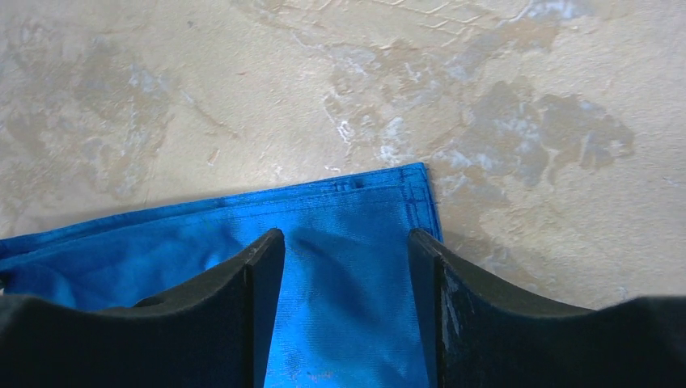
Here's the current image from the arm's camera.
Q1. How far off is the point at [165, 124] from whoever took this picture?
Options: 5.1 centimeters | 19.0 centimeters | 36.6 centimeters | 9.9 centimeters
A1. 19.0 centimeters

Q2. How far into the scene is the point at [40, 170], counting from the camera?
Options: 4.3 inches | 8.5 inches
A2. 8.5 inches

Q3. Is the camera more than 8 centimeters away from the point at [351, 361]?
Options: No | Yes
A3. Yes

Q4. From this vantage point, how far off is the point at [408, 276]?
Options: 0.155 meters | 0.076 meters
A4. 0.155 meters

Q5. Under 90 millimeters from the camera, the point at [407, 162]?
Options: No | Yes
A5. No

